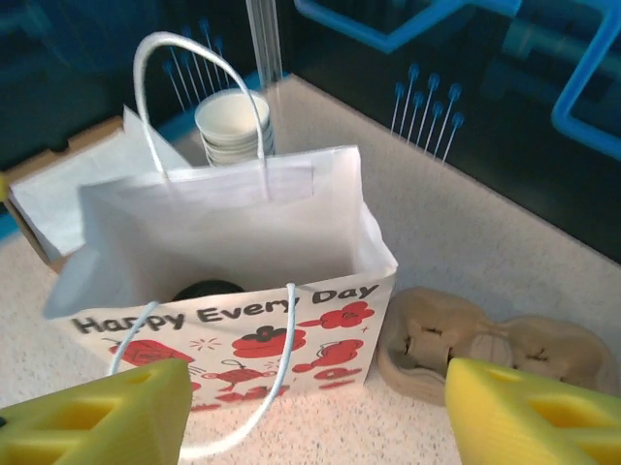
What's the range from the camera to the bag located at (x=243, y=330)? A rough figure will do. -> 257 millimetres
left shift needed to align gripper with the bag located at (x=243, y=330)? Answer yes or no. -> Yes
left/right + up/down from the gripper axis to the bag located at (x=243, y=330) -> Left: 49 millimetres, then down: 99 millimetres
